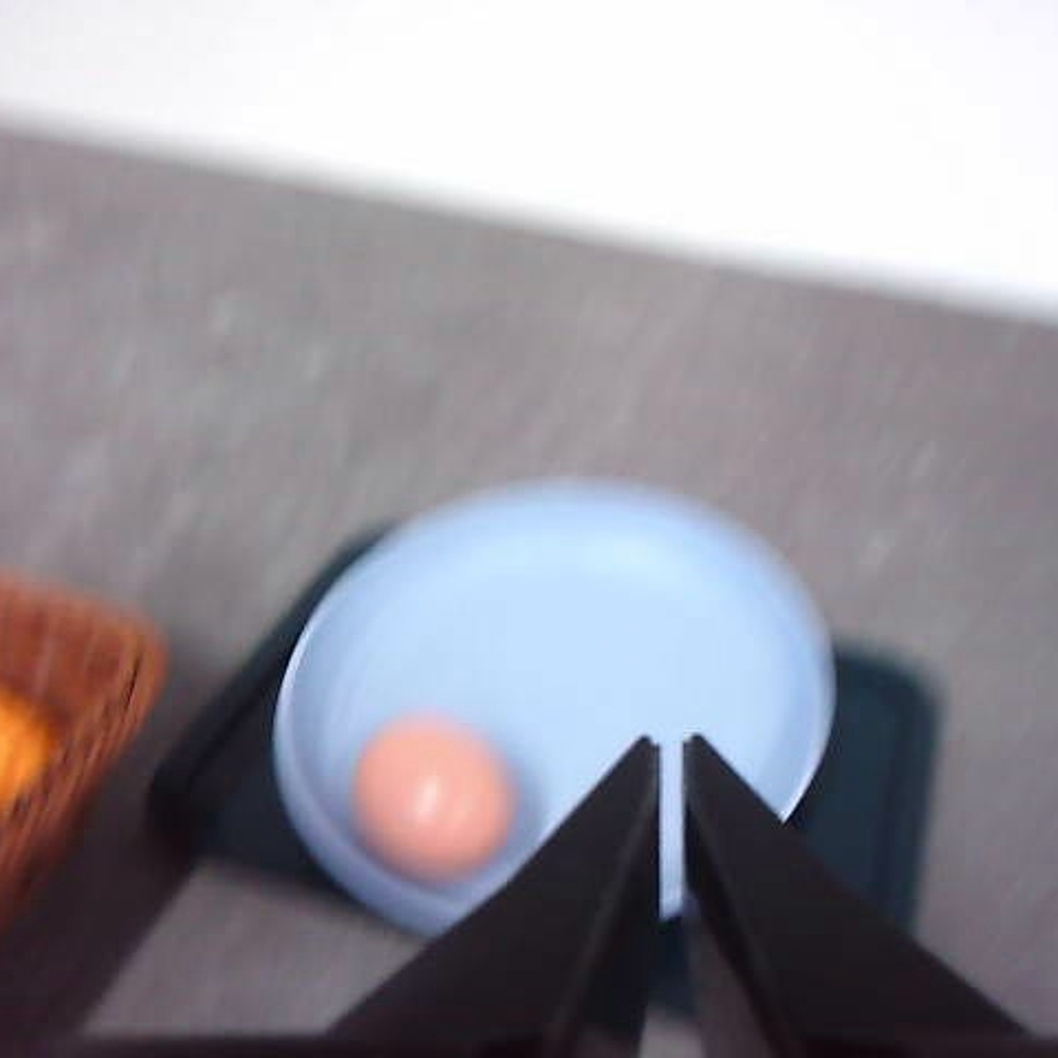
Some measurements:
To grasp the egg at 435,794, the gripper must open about 2.0 inches.
